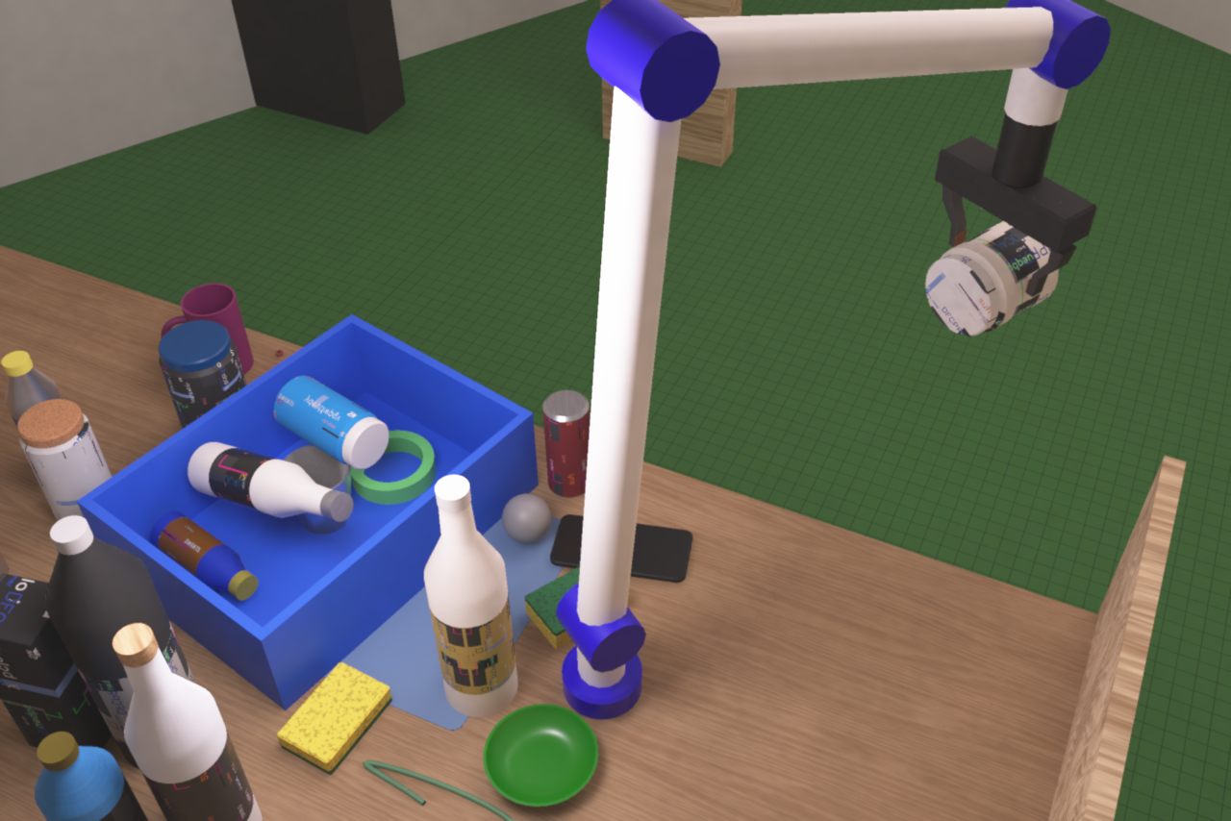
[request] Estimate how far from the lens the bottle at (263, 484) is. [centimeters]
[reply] roughly 129.8cm
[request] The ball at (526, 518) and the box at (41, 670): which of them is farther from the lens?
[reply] the ball
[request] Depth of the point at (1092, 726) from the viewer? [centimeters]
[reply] roughly 104.3cm
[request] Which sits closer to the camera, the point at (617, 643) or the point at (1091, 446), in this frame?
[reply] the point at (617, 643)
